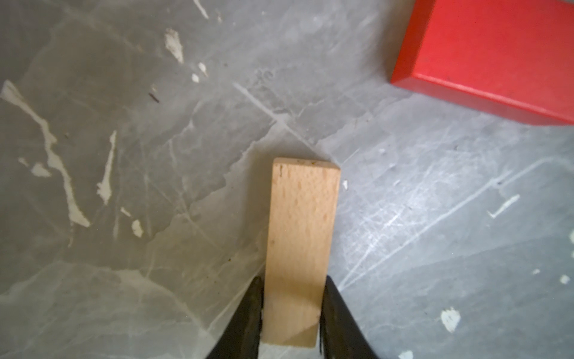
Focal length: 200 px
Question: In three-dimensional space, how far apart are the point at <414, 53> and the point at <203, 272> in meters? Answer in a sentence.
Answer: The actual distance between the point at <414, 53> and the point at <203, 272> is close to 0.117 metres.

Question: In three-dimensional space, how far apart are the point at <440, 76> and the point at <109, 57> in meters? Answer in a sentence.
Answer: The actual distance between the point at <440, 76> and the point at <109, 57> is close to 0.117 metres.

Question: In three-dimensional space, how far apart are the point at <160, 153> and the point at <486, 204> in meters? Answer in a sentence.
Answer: The actual distance between the point at <160, 153> and the point at <486, 204> is close to 0.140 metres.

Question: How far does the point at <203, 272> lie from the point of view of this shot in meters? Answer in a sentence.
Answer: The point at <203, 272> sits 0.095 metres from the camera.

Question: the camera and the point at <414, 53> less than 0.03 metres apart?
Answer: no

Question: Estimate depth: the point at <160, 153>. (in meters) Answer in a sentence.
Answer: The distance from the camera to the point at <160, 153> is 0.084 metres.

